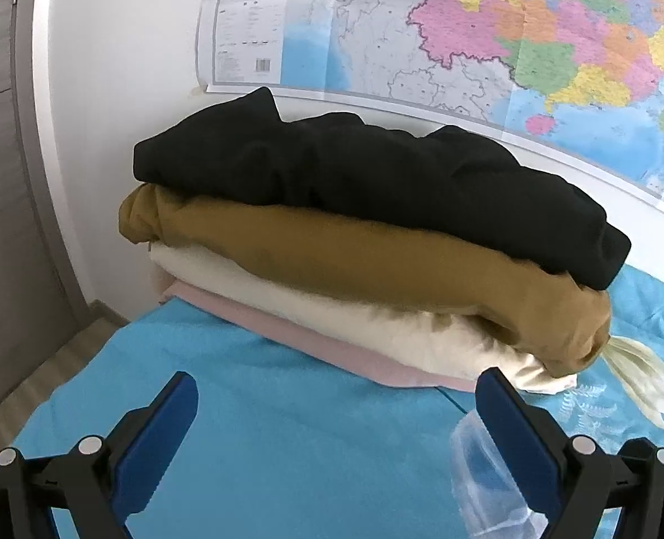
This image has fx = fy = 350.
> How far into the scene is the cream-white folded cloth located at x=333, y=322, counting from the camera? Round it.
Approx. 0.23 meters
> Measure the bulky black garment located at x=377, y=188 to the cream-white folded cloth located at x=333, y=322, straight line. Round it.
Approx. 0.09 meters
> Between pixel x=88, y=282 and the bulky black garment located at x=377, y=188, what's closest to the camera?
The bulky black garment located at x=377, y=188
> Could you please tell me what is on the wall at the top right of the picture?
It is a colourful map.
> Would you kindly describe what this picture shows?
A two-fingered gripper faces a pile of soft folded fabric items in black, brown, cream and pink on a blue cover, with a wall behind.
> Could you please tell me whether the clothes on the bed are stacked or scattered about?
They are folded and stacked in a single pile.
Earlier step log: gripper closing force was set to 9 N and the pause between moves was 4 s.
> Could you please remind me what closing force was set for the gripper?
9 N
